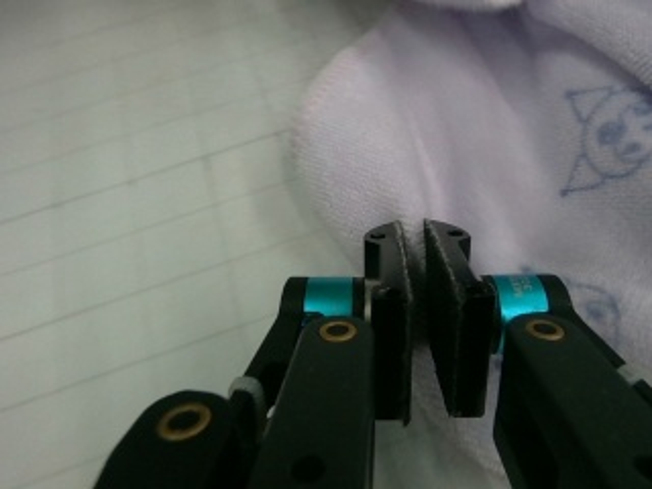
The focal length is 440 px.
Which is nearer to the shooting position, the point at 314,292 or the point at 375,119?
the point at 314,292

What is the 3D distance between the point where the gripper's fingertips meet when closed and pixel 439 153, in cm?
3.5

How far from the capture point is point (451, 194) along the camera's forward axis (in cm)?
10.9

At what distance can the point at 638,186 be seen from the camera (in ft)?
0.315

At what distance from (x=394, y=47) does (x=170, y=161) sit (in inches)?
3.05

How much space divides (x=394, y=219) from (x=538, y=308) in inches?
1.51

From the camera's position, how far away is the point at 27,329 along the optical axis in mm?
125

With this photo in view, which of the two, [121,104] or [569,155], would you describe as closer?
[569,155]

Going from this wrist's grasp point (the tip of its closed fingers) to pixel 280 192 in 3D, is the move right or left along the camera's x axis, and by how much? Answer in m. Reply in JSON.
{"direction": "left", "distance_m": 0.032}

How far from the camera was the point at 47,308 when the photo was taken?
4.99 inches

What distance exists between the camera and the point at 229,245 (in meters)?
0.126

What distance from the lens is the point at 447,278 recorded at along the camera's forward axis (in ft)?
0.261

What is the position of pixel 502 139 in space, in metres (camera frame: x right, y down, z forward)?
(0.050, -0.029, 0.120)

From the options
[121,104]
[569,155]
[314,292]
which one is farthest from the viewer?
[121,104]

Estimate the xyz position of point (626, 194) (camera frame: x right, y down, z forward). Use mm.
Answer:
(70, -12, 97)

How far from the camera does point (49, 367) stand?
0.119 metres

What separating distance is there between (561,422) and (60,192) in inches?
5.90

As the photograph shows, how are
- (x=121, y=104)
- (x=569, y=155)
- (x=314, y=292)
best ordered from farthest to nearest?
1. (x=121, y=104)
2. (x=569, y=155)
3. (x=314, y=292)

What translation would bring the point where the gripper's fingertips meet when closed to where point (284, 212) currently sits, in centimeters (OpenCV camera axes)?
(-3.1, -1.7, 1.7)

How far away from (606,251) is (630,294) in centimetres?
1.1

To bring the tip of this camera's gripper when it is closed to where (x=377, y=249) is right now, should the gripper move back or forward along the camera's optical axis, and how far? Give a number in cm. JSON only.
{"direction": "back", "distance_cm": 2.1}

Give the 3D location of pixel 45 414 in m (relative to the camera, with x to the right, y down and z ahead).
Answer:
(-0.068, 0.042, 0.114)

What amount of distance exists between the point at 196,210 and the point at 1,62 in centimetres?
11.3

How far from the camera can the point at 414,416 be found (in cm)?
8.8

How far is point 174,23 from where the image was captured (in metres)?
0.175
